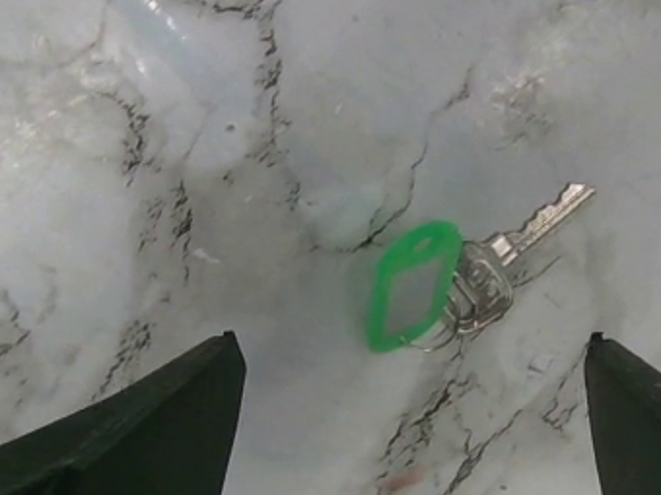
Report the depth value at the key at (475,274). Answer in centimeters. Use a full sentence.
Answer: From the viewpoint of this photo, the key at (475,274) is 20.0 cm away.
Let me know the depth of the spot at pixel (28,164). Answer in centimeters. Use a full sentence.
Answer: The spot at pixel (28,164) lies at roughly 18.1 cm from the camera.
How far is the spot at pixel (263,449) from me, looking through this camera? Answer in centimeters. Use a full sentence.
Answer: Relative to the camera, the spot at pixel (263,449) sits at a depth of 20.5 cm.
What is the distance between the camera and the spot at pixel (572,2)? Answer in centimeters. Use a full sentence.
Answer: The photo places the spot at pixel (572,2) at a depth of 18.5 cm.
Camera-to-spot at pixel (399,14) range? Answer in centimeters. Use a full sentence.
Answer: The spot at pixel (399,14) lies at roughly 18.1 cm from the camera.
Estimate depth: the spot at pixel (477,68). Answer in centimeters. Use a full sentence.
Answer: The z-distance from the camera to the spot at pixel (477,68) is 18.6 cm.
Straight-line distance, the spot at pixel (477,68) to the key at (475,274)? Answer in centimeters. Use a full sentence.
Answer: The distance of the spot at pixel (477,68) from the key at (475,274) is about 5.3 cm.
